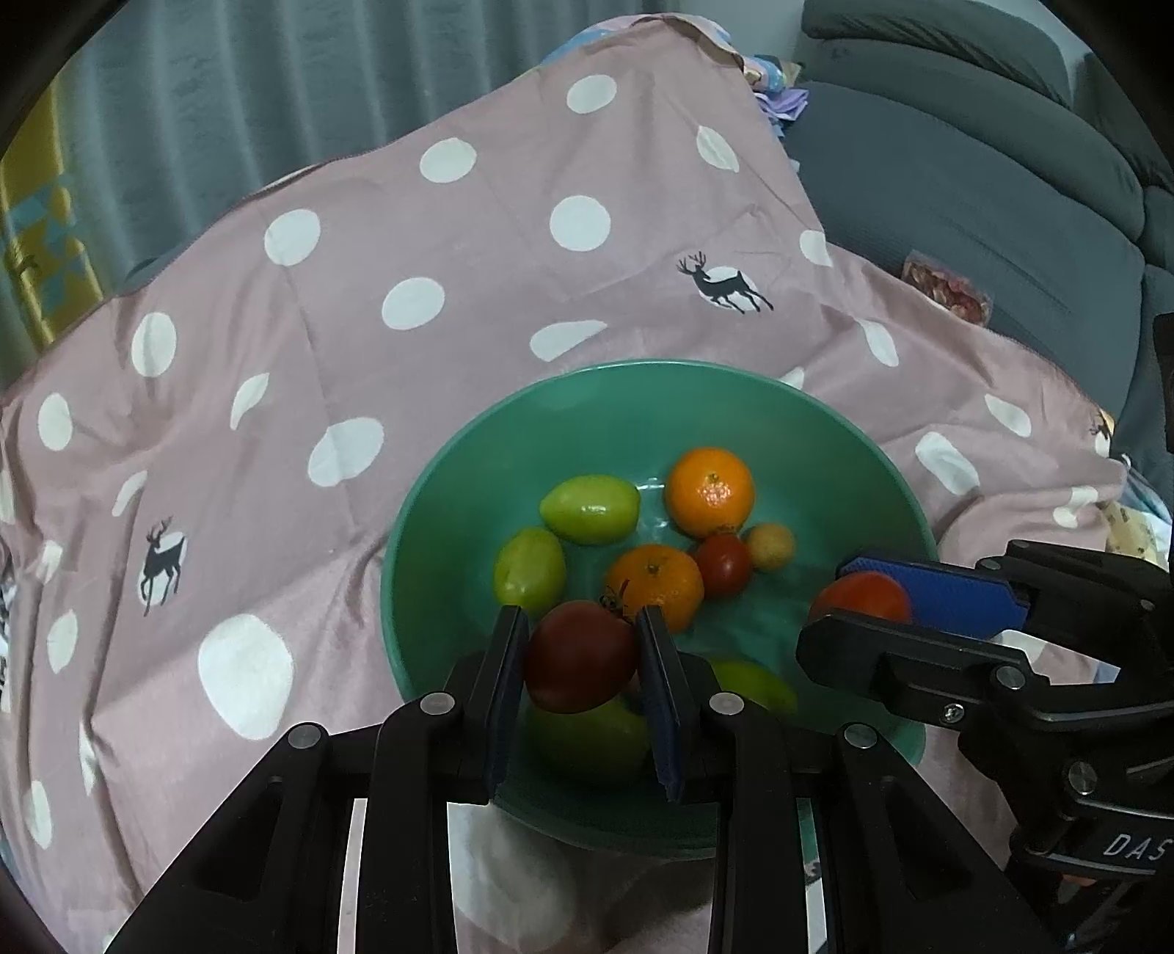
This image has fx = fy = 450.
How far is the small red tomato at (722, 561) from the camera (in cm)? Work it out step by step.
Actual size ~ 3.0 cm
Edge pixels: (715, 535), (733, 596)
Apparent size = sqrt((733 - 715)**2 + (596 - 535)**2) = 64 px
Distance from the camera = focal length * actual size / apparent size = 450 * 3.0 / 64 = 21.1 cm
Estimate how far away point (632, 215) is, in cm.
42.6
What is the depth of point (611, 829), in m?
0.096
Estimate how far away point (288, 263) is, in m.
0.364
